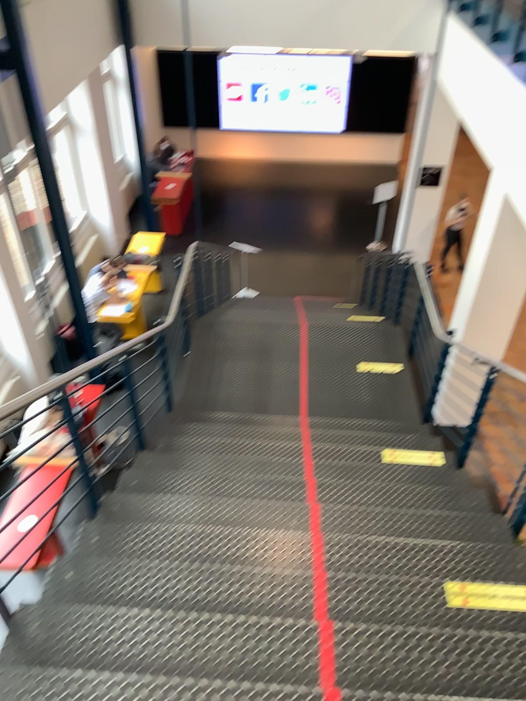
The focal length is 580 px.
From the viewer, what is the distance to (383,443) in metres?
4.30

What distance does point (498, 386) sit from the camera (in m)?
3.17

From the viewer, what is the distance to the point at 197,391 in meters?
4.96

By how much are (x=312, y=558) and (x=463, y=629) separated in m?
0.71

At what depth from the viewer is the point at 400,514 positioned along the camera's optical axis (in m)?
3.08

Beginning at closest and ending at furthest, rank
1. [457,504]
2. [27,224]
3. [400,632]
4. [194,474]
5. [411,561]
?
1. [400,632]
2. [27,224]
3. [411,561]
4. [457,504]
5. [194,474]

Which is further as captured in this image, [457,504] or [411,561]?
[457,504]

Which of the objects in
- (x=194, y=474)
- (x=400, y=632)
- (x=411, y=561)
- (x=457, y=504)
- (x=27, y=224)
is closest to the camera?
(x=400, y=632)

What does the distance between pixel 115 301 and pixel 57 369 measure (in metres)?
0.46

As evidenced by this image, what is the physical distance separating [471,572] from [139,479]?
6.32ft

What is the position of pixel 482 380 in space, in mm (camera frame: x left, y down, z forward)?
(-1284, 219, 3361)

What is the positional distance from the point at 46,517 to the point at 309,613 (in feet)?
3.91

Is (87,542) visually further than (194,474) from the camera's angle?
No

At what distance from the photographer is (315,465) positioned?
12.6 ft

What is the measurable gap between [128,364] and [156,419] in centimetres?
84

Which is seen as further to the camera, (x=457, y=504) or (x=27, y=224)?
(x=457, y=504)

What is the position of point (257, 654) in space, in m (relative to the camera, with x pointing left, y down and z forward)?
(0.02, 1.08, 2.00)

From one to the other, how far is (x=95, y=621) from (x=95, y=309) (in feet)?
4.83

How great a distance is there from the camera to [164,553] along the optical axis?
262 centimetres

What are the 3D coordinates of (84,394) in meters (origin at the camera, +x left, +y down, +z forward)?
(0.94, 0.27, 3.08)

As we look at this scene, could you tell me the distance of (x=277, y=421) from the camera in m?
4.70

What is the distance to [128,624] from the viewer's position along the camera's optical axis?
6.85 feet

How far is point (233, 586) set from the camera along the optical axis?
2.39 m
